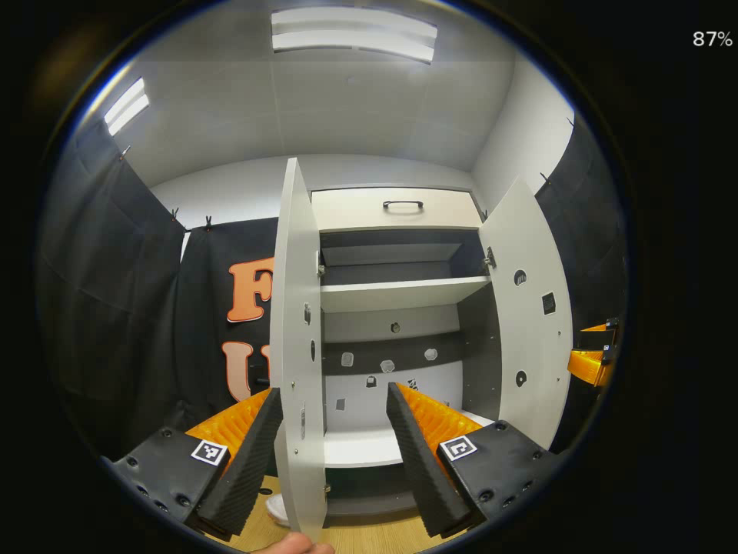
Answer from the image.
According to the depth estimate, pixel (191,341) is ninety centimetres from the camera.
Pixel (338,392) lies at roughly sixty-one centimetres from the camera.
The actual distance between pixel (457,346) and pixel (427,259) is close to thirty-one centimetres.
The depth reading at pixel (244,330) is ninety-seven centimetres.
